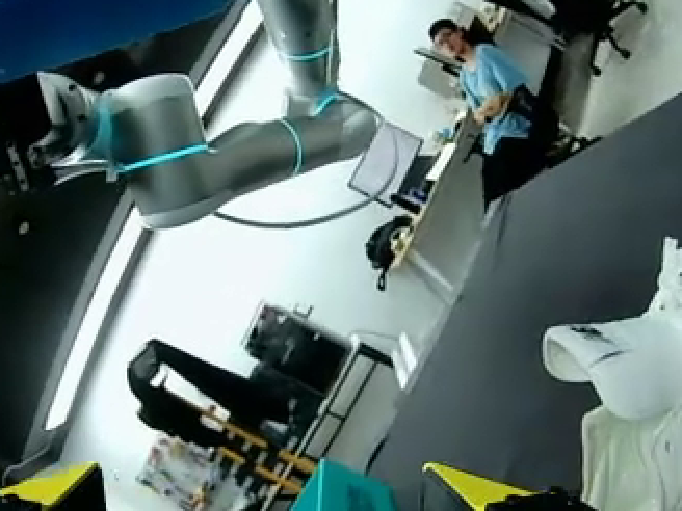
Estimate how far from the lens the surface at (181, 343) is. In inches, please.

~127.7 inches.

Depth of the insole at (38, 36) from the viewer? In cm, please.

~14.9 centimeters.

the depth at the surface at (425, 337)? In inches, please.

~126.7 inches.

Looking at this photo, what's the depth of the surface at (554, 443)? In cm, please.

~36.7 centimeters.

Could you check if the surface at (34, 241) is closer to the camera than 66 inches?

No.

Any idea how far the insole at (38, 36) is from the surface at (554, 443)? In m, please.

~0.498 meters.

